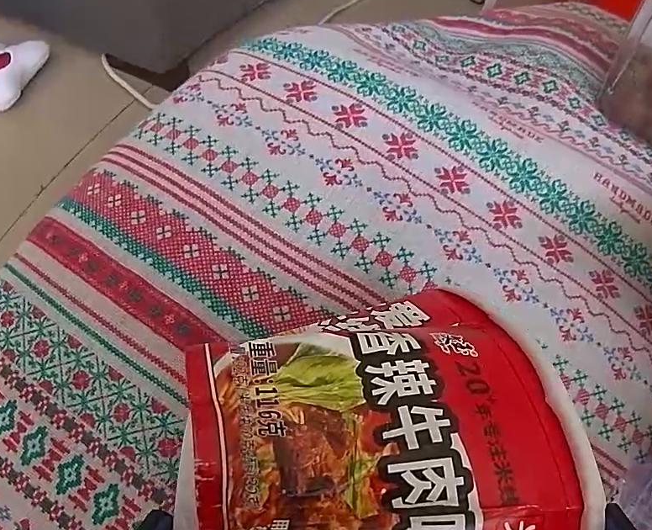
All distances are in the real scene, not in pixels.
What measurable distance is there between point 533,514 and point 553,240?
0.543ft

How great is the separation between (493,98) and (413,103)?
63 millimetres

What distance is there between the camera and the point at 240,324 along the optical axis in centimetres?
18.9

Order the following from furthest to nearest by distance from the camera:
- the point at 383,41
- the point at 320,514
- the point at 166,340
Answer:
the point at 383,41 → the point at 166,340 → the point at 320,514

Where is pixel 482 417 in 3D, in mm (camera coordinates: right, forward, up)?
(32, 99, -31)

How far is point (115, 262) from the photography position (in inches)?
7.56

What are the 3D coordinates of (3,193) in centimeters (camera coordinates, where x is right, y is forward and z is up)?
(-36.6, 50.6, 9.9)

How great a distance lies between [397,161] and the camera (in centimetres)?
23.2

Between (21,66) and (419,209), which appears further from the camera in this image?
(21,66)

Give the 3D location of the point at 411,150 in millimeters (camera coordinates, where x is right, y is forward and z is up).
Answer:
(38, 236, 54)

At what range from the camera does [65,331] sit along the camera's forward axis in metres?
0.178

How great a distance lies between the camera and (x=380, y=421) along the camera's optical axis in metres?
0.099

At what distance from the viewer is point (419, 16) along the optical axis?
69.7 centimetres

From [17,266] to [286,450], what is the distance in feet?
0.522

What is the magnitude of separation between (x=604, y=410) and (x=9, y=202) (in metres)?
0.584

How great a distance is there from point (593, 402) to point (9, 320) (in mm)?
240

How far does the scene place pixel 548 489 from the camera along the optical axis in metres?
0.087

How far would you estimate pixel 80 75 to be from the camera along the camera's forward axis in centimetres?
58.6

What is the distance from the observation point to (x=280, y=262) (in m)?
0.202

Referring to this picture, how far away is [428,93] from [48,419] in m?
0.220

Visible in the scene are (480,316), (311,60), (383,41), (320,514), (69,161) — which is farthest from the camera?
(69,161)

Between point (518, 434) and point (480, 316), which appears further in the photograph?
point (480, 316)
